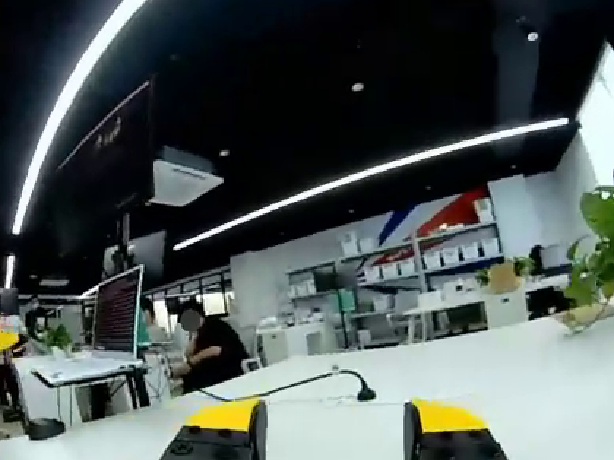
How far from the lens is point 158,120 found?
2.57 metres

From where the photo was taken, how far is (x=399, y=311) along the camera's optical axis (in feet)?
15.67

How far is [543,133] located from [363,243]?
360.0 centimetres

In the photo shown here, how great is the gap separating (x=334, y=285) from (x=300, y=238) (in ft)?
6.49

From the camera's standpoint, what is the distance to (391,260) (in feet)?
16.80

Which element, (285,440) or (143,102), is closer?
(285,440)

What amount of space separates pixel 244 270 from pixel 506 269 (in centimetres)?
466.8

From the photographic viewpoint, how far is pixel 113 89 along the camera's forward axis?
2005mm

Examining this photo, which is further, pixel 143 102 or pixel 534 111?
pixel 534 111

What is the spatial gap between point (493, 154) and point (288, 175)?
119.80 inches

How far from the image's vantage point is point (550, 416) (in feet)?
0.74

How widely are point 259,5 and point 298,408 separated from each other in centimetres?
220.5

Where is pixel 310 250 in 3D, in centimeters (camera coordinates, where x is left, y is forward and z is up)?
(-6.6, 570.5, -37.7)

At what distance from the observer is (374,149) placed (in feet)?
12.21

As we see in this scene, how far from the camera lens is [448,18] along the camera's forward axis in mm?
1799

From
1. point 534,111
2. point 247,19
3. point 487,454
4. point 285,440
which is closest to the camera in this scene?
point 487,454

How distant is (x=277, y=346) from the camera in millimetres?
3404

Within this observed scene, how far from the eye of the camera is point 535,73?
2.23m

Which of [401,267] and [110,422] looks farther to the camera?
[401,267]

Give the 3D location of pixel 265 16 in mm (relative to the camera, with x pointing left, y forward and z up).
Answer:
(326, 1766, 1496)

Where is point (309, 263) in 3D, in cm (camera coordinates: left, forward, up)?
(-3.8, 563.4, -61.4)

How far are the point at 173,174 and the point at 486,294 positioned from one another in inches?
133.80

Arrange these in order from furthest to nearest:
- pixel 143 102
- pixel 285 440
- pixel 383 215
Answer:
1. pixel 383 215
2. pixel 143 102
3. pixel 285 440
